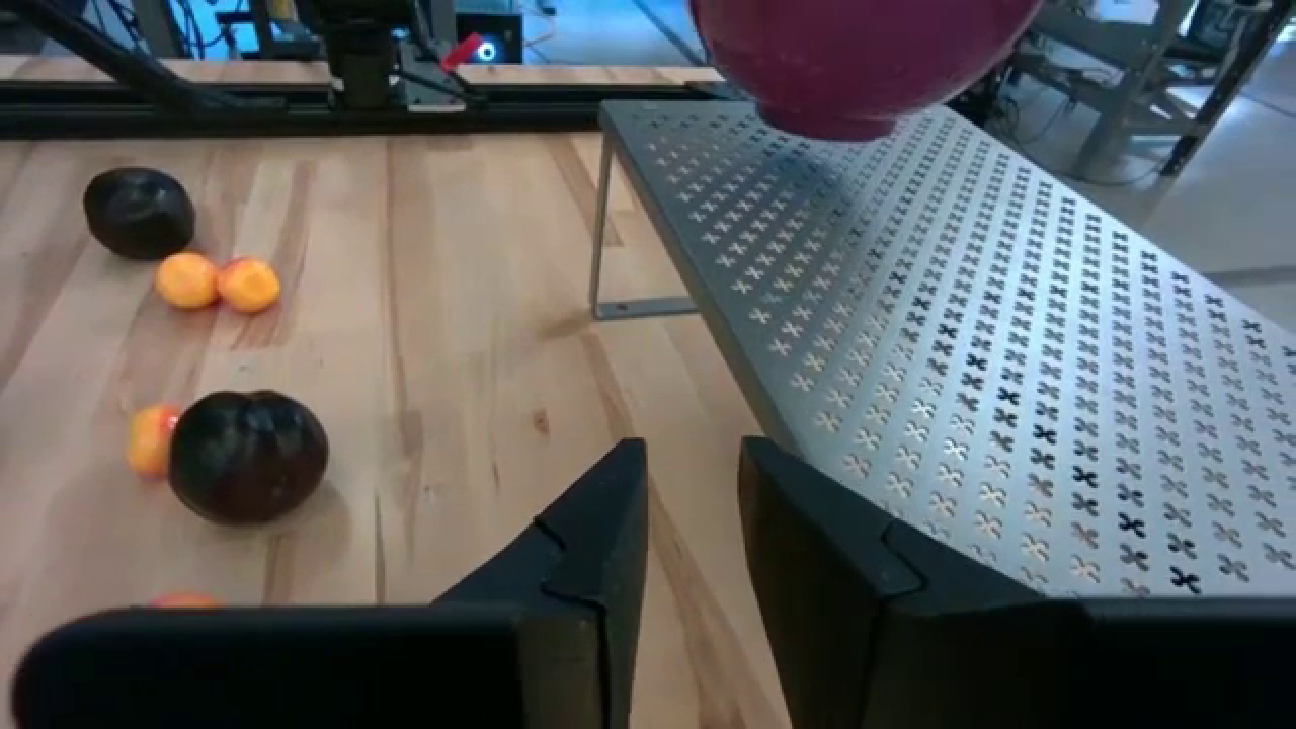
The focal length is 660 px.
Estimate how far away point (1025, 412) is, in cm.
20.0
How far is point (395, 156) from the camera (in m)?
0.573
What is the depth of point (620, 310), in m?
0.437
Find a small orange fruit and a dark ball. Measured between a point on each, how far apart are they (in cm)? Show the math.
Small orange fruit: pixel (250, 282), depth ≈ 38.7 cm
Dark ball: pixel (136, 203), depth ≈ 40.1 cm
Gap across the image ≈ 9.4 cm
Depth gap = 40.1 − 38.7 = 1.4 cm
Total distance = √(gap across the image² + depth gap²) = √(9.4² + 1.4²) = 9.5 cm
